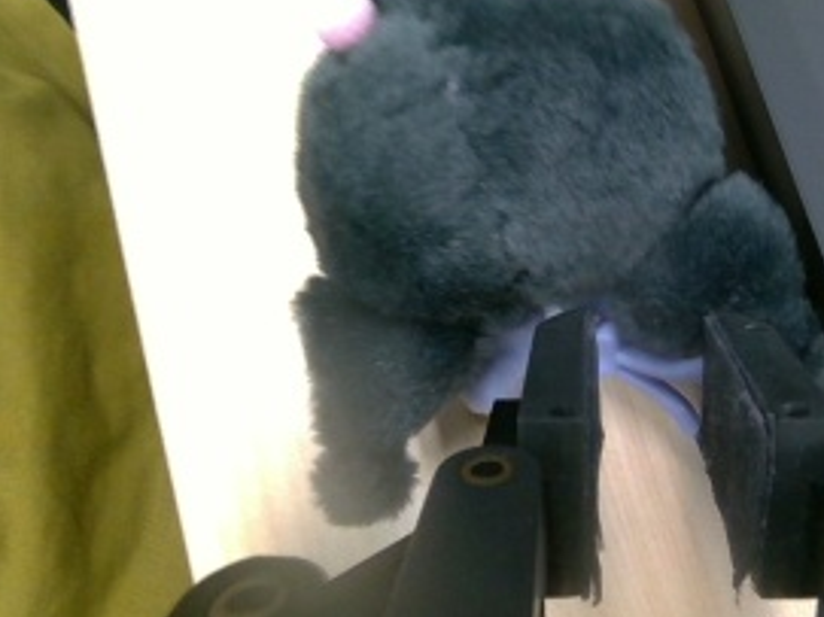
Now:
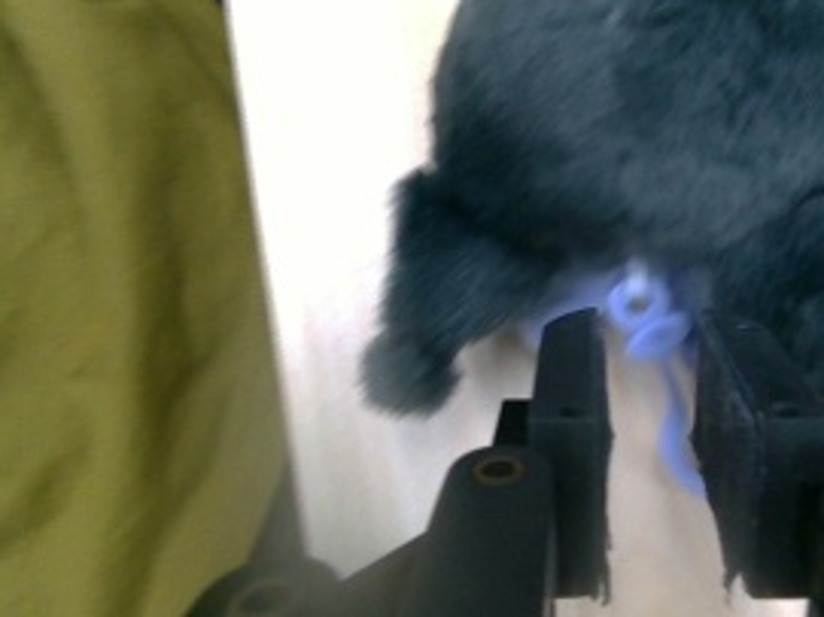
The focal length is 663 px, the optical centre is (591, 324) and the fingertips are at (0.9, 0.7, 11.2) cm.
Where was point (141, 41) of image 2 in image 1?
[35, 124]
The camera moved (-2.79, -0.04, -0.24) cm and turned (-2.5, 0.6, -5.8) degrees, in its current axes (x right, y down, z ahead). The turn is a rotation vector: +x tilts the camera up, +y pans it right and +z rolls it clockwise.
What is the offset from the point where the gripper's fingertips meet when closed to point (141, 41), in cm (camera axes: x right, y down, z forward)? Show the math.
In image 1: (35, 124)
Lens distortion: small
Without the rotation = (35, 124) rotated by (2.5, -0.6, 5.8) degrees = (39, 33)
Shift in x = 39 − 141 = -102 px
Pixels from centre = 39 − 591 = -552 px
Depth = (focal length × move right − pixels from centre × move ahead) / shift = (663 × (-2.79) − (-552) × (-0.24)) / (-102) = (-1849.77 − 132.48) / (-102) = -1982.25 / (-102) = 19.4 cm
Right of the camera ≈ -13.3 cm
Down from the camera ≈ -8.4 cm
Offset = (right, down, depth) − fingertips = (-13.3, -8.4, 19.4) − (0.9, 0.7, 11.2) = (-14.2, -9.1, 8.2) cm
Between the fingers? no
